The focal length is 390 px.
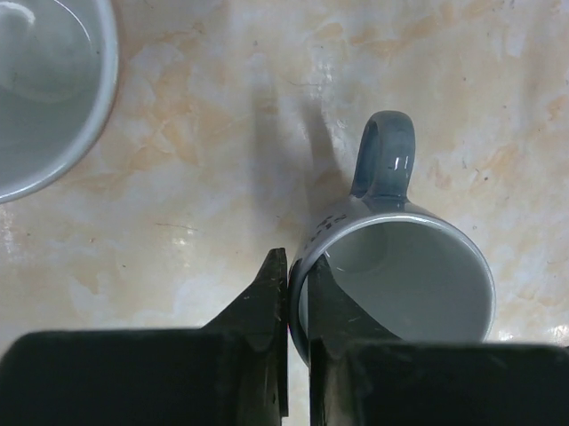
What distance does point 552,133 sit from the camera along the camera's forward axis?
23.8 centimetres

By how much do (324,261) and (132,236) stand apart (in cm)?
10.3

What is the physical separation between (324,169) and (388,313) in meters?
0.080

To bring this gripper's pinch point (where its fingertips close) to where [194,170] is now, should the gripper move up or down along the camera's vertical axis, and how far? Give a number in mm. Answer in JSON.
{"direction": "up", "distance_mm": 39}

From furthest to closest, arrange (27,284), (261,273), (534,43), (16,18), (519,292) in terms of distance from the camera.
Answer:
(519,292) > (534,43) > (27,284) > (16,18) > (261,273)

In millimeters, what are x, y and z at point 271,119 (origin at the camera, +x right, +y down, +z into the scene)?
(-6, -45, 184)

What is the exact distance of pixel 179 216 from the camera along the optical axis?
187mm

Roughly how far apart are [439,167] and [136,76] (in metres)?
0.167

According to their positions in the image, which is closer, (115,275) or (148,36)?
(148,36)

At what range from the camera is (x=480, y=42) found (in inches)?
7.95

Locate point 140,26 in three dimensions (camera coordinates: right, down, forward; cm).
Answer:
(-5.8, -7.5, 15.6)

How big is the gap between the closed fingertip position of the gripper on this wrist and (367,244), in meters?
0.048

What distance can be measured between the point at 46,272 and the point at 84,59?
0.096 m

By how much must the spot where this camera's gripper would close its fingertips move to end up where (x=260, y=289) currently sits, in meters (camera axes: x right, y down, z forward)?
(-0.012, 0.001, -0.047)

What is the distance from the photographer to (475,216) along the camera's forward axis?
24.3cm

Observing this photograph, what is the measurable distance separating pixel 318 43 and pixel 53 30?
0.108m

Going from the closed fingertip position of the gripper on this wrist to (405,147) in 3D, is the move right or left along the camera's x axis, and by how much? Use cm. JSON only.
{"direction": "right", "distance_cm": 3.6}

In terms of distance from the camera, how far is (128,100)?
164 mm

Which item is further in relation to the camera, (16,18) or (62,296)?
(62,296)

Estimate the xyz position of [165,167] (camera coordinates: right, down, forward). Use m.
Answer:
(-0.054, -0.021, 0.177)

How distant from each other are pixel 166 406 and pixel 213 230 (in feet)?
0.546

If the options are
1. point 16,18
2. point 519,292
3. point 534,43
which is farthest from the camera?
point 519,292

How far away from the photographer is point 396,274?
0.552 ft

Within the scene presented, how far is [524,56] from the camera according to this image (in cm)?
21.3

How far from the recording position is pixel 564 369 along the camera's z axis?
0.101 feet

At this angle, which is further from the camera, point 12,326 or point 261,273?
point 12,326

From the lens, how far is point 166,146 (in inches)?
6.86
